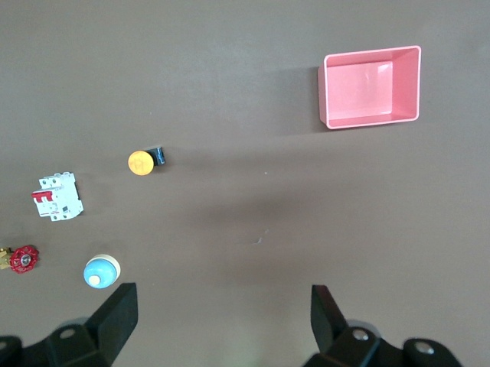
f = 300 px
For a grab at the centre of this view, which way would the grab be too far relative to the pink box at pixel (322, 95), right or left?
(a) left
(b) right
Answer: (a) left
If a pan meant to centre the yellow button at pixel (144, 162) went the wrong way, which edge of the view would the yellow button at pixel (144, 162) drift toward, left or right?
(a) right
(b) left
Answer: (b) left
